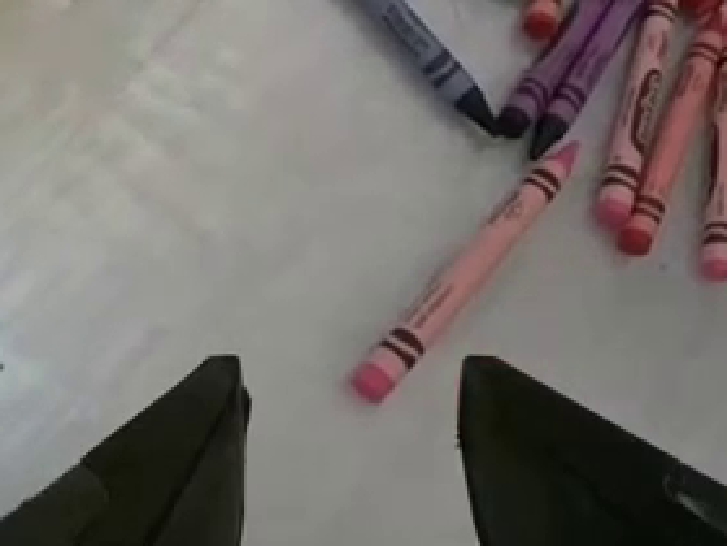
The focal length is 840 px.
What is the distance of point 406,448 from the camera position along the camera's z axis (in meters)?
0.192

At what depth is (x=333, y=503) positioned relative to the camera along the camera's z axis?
0.593ft

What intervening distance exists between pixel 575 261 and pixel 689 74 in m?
0.073

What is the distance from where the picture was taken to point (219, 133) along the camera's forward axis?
196mm

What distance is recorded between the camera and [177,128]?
0.630ft

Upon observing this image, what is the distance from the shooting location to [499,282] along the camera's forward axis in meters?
0.216

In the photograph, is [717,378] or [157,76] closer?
[157,76]

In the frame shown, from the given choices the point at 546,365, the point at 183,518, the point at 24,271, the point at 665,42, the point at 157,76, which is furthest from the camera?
the point at 665,42

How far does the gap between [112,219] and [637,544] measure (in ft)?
0.458

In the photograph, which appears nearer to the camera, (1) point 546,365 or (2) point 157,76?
(2) point 157,76

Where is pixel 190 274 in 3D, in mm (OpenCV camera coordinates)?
(-38, 0, 183)

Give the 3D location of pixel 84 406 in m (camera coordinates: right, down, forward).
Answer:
(-0.056, 0.027, 0.165)

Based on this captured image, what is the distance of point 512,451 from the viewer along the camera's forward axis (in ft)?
0.291

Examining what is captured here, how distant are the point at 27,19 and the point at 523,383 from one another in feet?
0.480

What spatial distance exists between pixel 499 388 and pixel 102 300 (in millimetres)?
104

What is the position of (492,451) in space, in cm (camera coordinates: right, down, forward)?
(1.4, 1.9, 9.5)

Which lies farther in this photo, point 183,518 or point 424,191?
point 424,191

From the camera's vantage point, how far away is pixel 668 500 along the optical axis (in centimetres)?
7.1

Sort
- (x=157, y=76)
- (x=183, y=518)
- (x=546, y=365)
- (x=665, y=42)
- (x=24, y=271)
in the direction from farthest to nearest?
(x=665, y=42) → (x=546, y=365) → (x=157, y=76) → (x=24, y=271) → (x=183, y=518)

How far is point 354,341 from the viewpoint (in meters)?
0.194

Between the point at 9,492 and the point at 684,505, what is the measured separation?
0.420 feet

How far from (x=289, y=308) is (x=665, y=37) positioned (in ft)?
0.474

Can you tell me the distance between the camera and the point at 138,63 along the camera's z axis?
0.633ft
